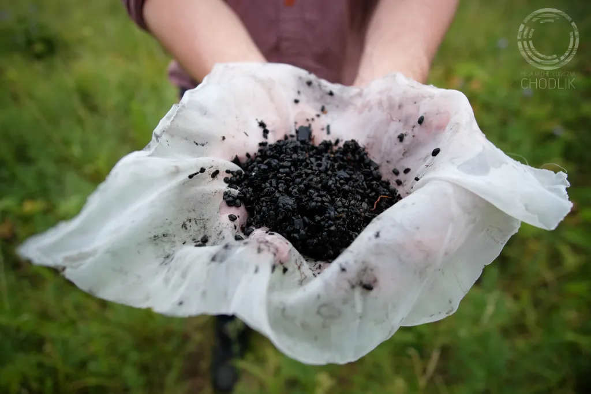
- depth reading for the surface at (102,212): 31.4 centimetres
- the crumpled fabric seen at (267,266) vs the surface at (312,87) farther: the surface at (312,87)
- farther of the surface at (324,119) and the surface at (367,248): the surface at (324,119)
